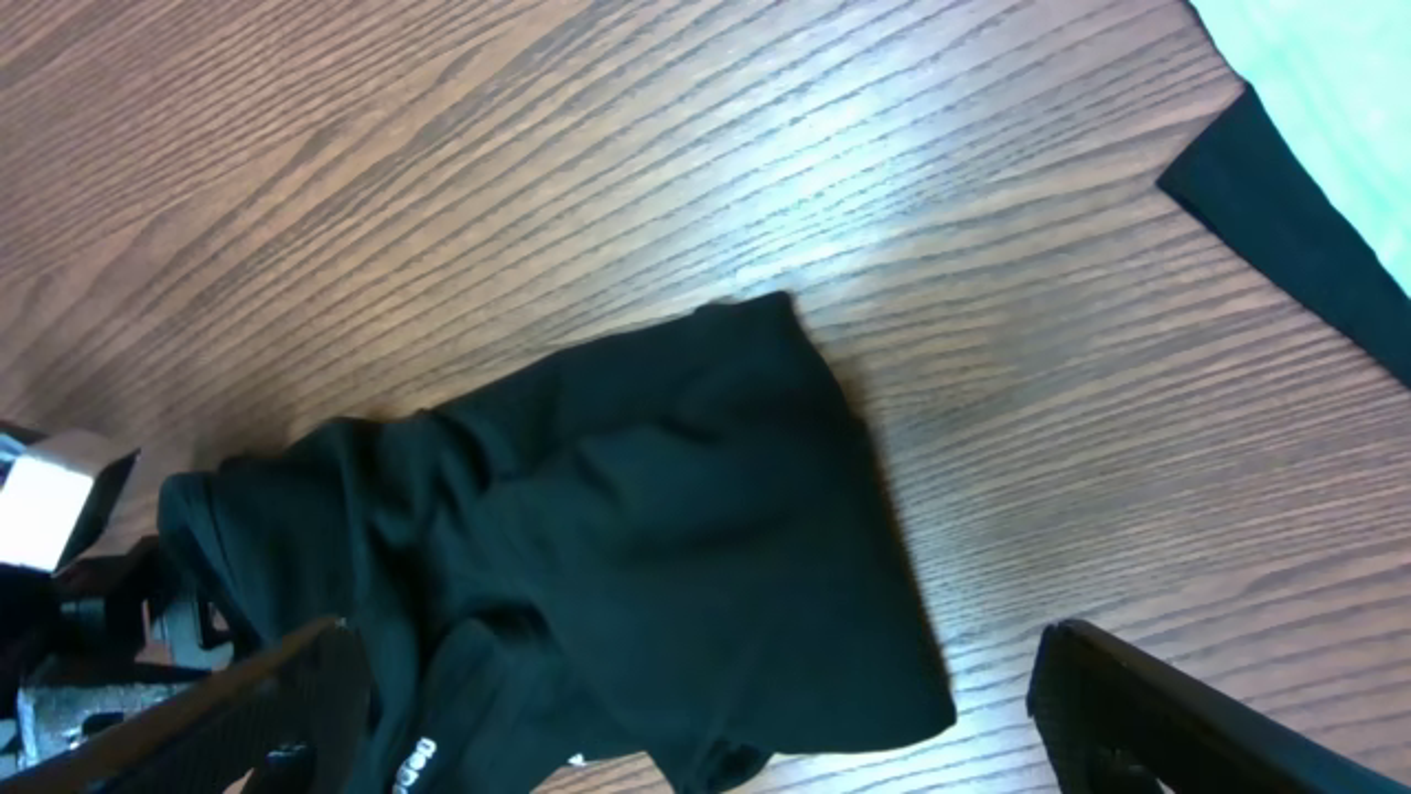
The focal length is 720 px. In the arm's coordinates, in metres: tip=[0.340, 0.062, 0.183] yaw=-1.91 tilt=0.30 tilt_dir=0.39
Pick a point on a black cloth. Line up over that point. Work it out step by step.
Black cloth: pixel (1237, 179)
Where the gripper would land: (795, 402)
Offset right in the picture ≈ 0.139 m
Offset up in the picture ≈ 0.075 m
Picture right, in the arm's axes = (cos(yaw), sin(yaw)) = (cos(-1.91), sin(-1.91)) = (-0.333, -0.943)
Picture up, in the arm's axes = (-sin(yaw), cos(yaw)) = (0.943, -0.333)
Move = offset right × picture right + offset up × picture up = 0.139 × (-0.333, -0.943) + 0.075 × (0.943, -0.333) = (0.024, -0.156) m
Target = tip + move = (0.340, 0.062) + (0.024, -0.156) = (0.364, -0.094) m
Length of the move = √(0.024² + (-0.156)²) = 0.158 m
Lined up already (within 0.02 m)? 0.158 ≥ 0.02, so no
